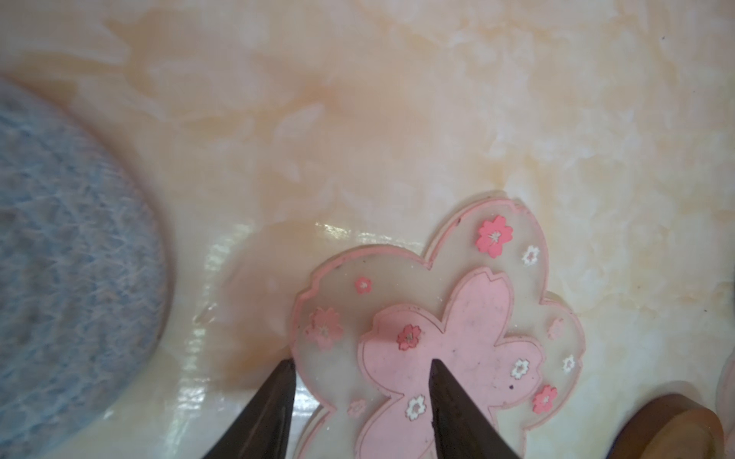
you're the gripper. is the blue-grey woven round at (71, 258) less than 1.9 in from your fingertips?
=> no
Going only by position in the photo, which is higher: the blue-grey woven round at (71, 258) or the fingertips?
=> the blue-grey woven round at (71, 258)
